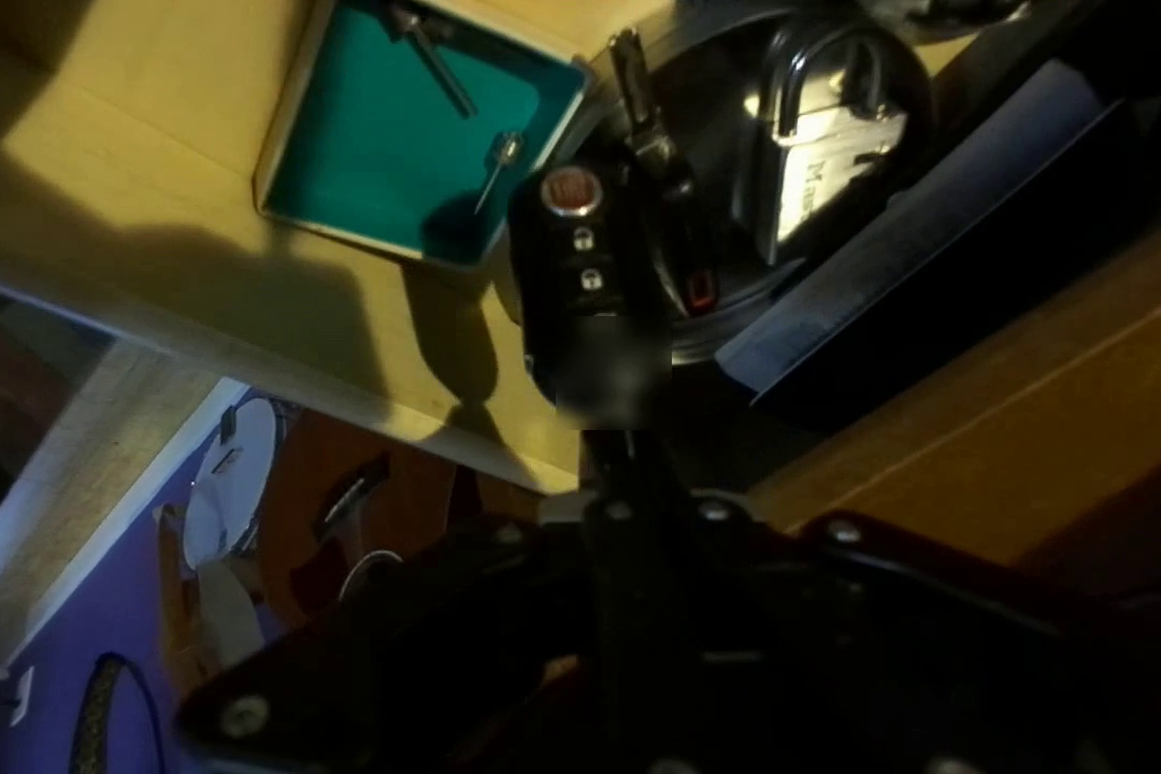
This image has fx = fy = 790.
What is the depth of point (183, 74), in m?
0.20
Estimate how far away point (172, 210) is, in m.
0.19
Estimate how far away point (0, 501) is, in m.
1.83
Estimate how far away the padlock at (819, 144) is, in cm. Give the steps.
Actual size ~ 4.1 cm
Opposite edges: (758, 137), (889, 153)
Apparent size = sqrt((889 - 758)**2 + (153 - 137)**2) = 132 px
Depth = focal length * actual size / apparent size = 790 * 4.1 / 132 = 24.5 cm
